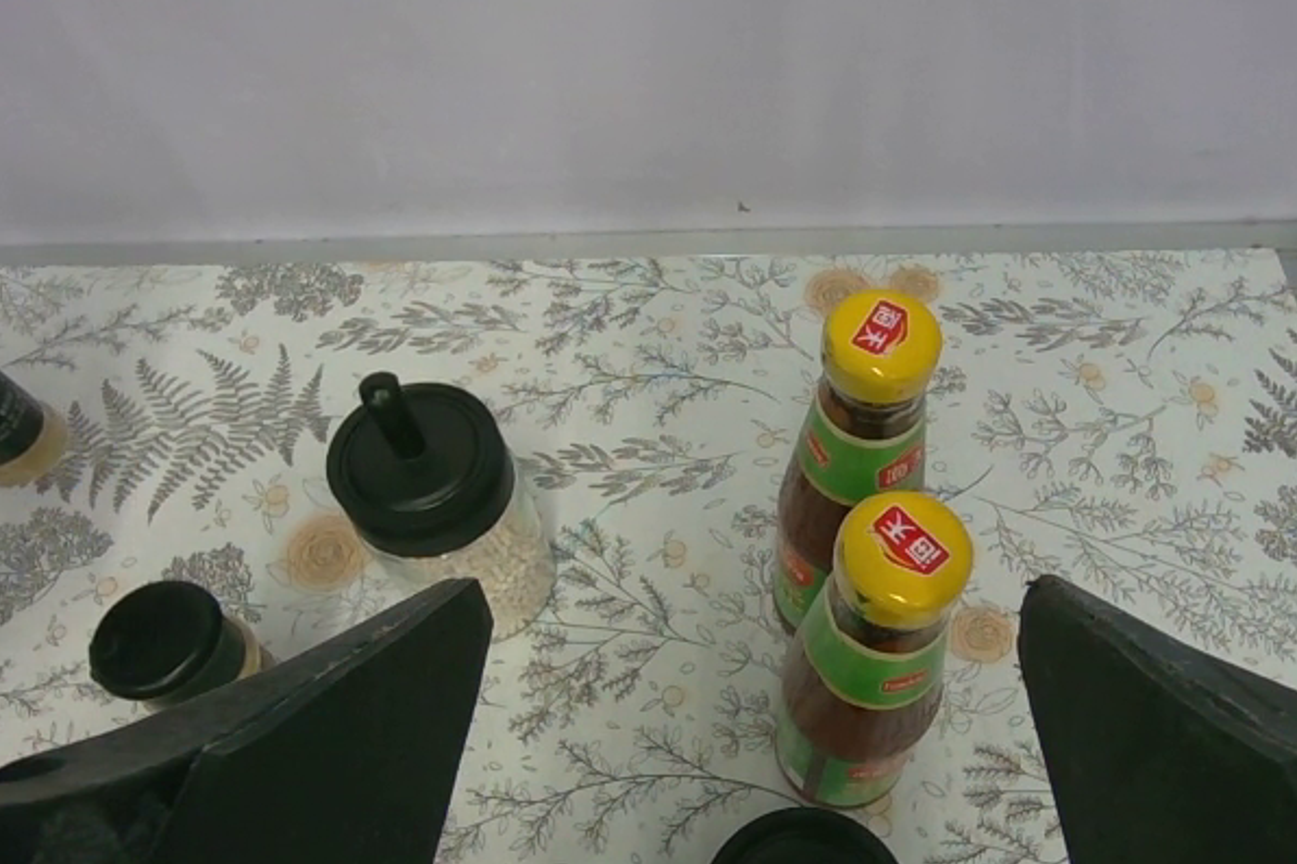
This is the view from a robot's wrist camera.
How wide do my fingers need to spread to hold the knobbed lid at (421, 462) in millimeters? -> 66 mm
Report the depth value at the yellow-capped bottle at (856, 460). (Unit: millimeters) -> 287 mm
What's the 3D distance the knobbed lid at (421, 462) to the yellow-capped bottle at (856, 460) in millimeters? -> 153 mm
